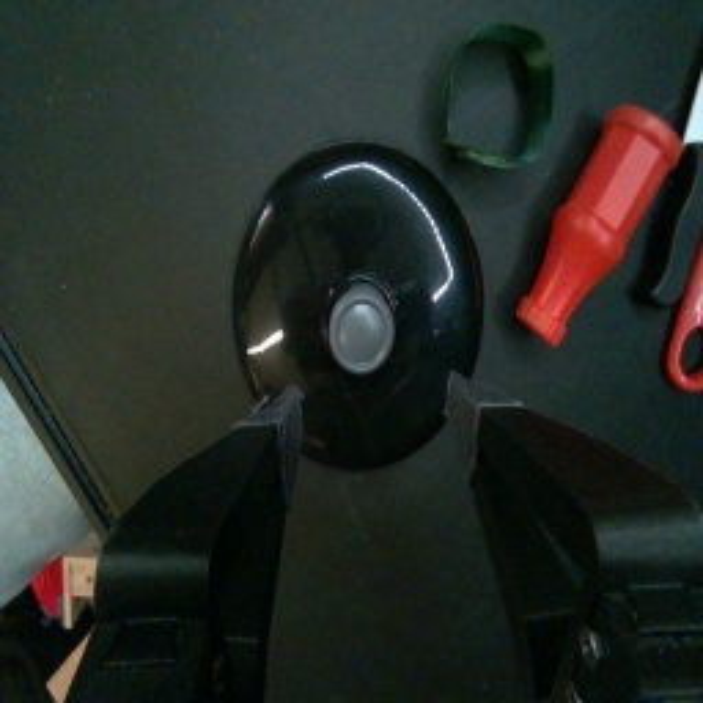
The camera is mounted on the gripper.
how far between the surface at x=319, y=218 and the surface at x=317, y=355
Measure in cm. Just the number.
4.8
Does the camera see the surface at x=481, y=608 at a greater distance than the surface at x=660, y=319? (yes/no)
yes
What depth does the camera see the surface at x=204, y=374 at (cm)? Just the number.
21.8
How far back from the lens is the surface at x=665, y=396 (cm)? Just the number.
21.6
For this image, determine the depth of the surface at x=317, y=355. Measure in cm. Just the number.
20.5
